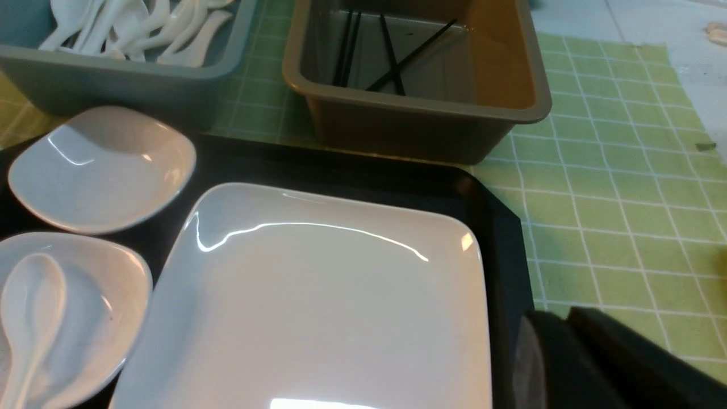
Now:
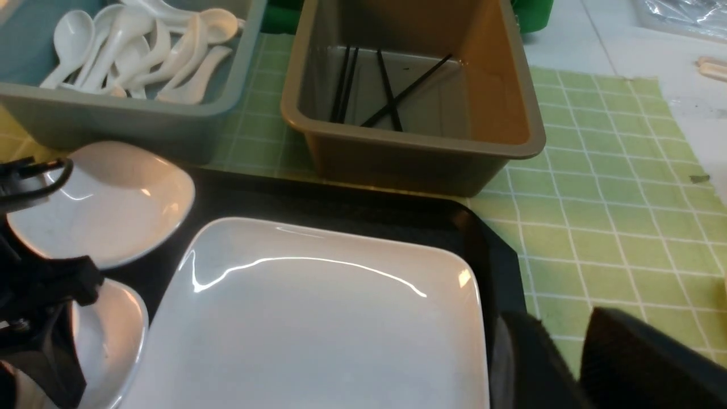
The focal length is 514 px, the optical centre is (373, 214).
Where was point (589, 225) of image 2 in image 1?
[593, 192]
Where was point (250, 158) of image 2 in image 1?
[251, 124]
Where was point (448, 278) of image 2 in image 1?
[451, 243]
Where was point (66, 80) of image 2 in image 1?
[64, 44]
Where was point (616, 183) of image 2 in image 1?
[621, 151]
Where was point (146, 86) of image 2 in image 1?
[146, 51]
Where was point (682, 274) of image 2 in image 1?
[686, 241]
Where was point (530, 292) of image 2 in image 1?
[533, 258]
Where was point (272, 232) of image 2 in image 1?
[275, 197]
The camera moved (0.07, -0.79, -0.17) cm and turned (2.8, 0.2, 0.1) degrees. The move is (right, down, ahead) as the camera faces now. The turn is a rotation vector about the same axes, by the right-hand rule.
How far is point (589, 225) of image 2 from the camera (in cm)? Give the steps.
Match in image 1: (593, 192)
Lens distortion: small
Without the rotation = (593, 192) rotated by (-2.8, -0.2, -0.1) degrees = (591, 217)
Parallax in y = 217 − 225 = -8 px, too small to triangulate
Depth ≈ 50.5 cm
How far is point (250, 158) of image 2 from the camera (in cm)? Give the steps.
Match in image 1: (251, 124)
Lens distortion: small
Without the rotation = (251, 124) rotated by (-2.8, -0.2, -0.1) degrees = (250, 150)
Parallax in y = 150 − 158 = -8 px, too small to triangulate
Depth ≈ 51.8 cm
